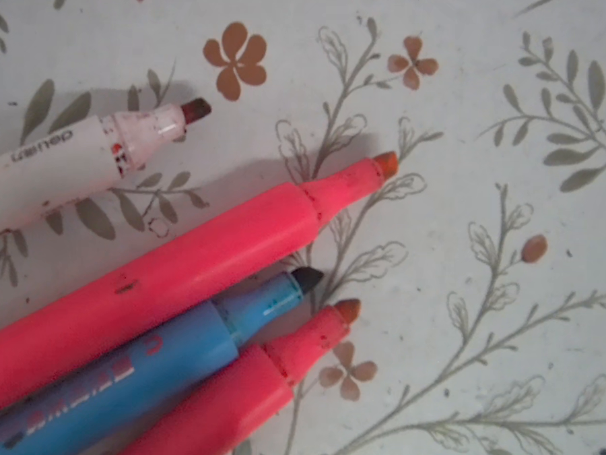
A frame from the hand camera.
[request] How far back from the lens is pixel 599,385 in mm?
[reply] From the viewpoint of this photo, pixel 599,385 is 151 millimeters away.
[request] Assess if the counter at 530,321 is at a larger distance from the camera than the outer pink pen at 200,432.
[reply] yes
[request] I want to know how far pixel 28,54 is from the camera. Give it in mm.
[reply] Pixel 28,54 has a depth from the camera of 96 millimeters.
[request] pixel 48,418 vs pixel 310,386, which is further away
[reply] Comparing pixel 48,418 with pixel 310,386, the object at greater depth is pixel 310,386.
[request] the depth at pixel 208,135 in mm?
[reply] The camera's distance to pixel 208,135 comes out to 112 millimeters.
